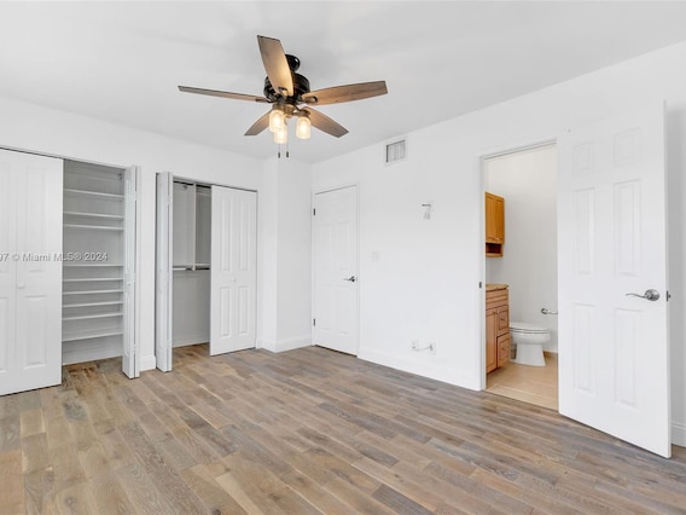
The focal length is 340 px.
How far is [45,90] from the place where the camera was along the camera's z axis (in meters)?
2.83

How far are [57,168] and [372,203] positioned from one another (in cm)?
325

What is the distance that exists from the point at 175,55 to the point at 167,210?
1.80m

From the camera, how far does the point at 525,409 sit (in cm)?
279

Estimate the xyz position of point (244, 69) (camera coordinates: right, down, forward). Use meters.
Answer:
(-0.72, -1.37, 2.47)

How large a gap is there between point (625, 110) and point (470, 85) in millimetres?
1089

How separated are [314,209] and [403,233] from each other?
1605 mm

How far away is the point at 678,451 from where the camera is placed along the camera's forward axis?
2.16 meters

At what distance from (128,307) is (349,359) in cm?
254

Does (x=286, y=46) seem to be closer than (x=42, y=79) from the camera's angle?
Yes

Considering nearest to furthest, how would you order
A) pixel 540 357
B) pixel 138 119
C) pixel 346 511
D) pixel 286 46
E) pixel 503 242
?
pixel 346 511 → pixel 286 46 → pixel 138 119 → pixel 540 357 → pixel 503 242

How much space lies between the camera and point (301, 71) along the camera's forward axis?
98.1 inches

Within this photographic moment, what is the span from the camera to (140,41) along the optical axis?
219 cm

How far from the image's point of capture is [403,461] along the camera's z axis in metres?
2.04

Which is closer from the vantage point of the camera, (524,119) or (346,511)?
(346,511)

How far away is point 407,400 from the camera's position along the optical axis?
2.94 metres

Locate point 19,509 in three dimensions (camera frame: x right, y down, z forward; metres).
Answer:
(-1.55, 1.21, 1.62)

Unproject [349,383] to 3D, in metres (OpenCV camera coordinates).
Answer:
(0.06, 1.24, 3.34)

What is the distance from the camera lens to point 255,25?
2.02 meters

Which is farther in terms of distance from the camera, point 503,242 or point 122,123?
point 503,242

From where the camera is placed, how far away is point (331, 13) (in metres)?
1.93

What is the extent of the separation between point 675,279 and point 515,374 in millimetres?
1807

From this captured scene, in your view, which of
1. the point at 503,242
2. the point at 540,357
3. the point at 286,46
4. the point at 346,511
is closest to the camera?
the point at 346,511
